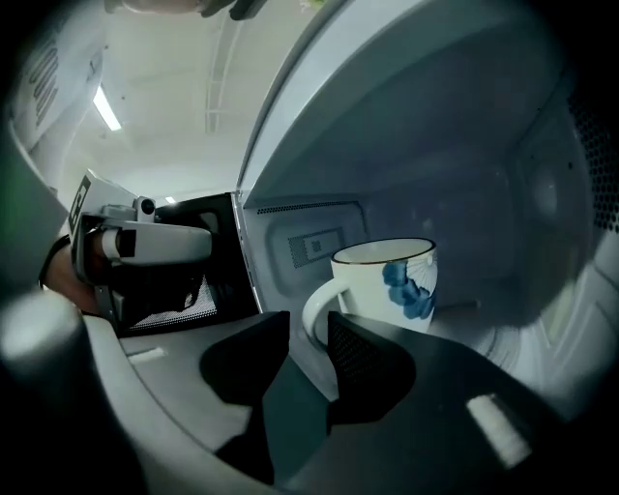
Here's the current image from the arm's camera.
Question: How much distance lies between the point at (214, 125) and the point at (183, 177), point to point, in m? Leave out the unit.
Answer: 1.276

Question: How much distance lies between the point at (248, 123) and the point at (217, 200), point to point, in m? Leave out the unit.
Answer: 3.780

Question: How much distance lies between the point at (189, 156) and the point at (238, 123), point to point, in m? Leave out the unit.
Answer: 1.263

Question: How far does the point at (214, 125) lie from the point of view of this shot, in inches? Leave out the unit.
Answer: 88.2

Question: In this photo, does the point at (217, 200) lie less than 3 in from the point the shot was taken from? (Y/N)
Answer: N

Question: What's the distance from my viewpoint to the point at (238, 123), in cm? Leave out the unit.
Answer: 247.9

